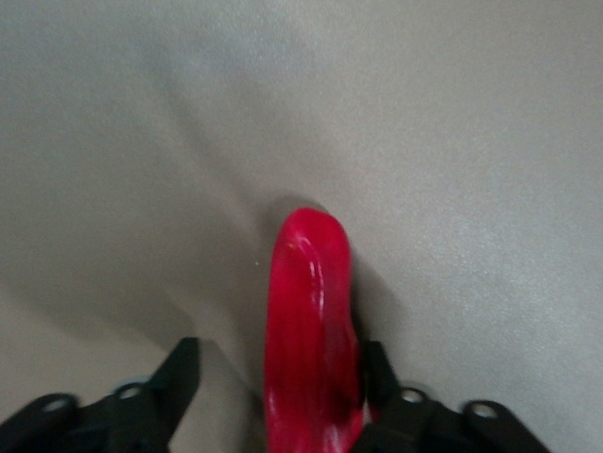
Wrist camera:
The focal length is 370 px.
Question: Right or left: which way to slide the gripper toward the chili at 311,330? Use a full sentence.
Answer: With respect to the fingers, the chili at 311,330 is located on the right.

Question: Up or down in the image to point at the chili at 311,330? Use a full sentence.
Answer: Seen from the hand camera, aiming at the chili at 311,330 calls for a shift up.

